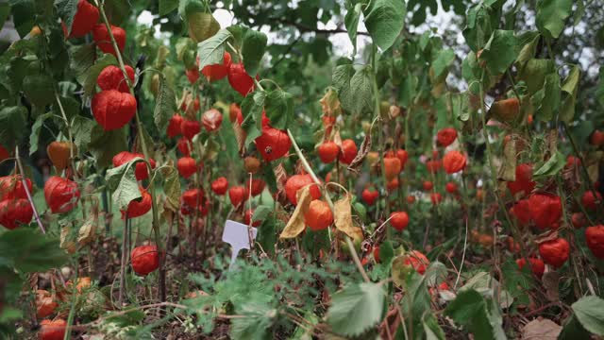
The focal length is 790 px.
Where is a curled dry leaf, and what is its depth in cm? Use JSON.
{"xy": [297, 214], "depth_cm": 91.2}
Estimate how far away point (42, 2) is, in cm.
97.3
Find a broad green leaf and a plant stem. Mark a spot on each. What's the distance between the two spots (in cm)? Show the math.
Broad green leaf: at (163, 105), depth ≈ 102.9 cm
Plant stem: at (27, 190), depth ≈ 105.9 cm
Gap across the image ≈ 21.8 cm
Depth gap = 105.9 − 102.9 = 3.0 cm
Total distance = √(gap across the image² + depth gap²) = √(21.8² + 3.0²) = 22.0 cm
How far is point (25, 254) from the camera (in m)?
0.800
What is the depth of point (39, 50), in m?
1.056
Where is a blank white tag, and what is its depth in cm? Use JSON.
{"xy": [237, 238], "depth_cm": 109.5}
